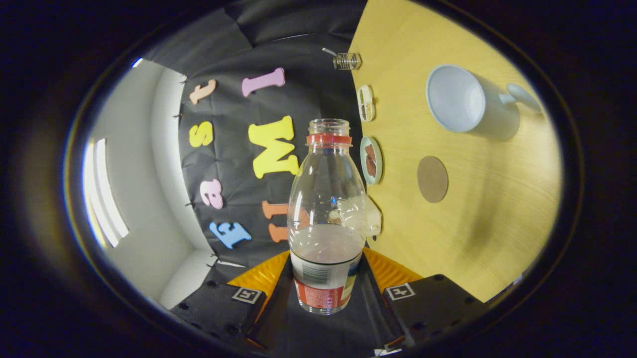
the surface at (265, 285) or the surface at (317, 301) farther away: the surface at (317, 301)
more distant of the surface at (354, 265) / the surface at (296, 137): the surface at (296, 137)
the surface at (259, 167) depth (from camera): 85.1 centimetres
